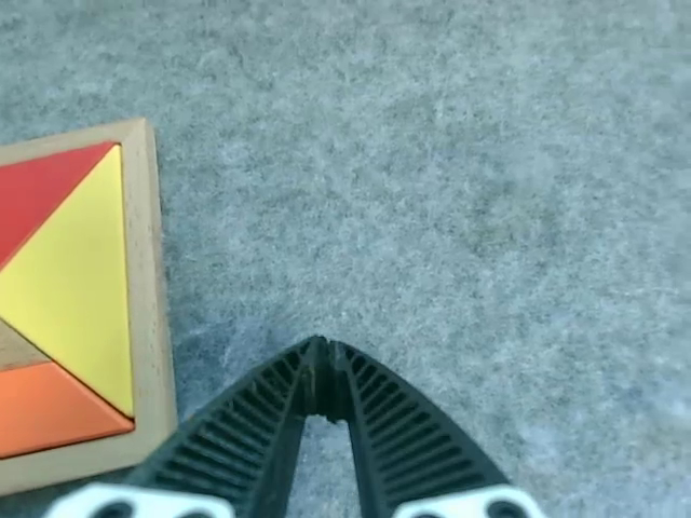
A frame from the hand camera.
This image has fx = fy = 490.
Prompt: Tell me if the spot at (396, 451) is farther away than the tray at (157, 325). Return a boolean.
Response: False

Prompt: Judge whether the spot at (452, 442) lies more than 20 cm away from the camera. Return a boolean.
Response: False

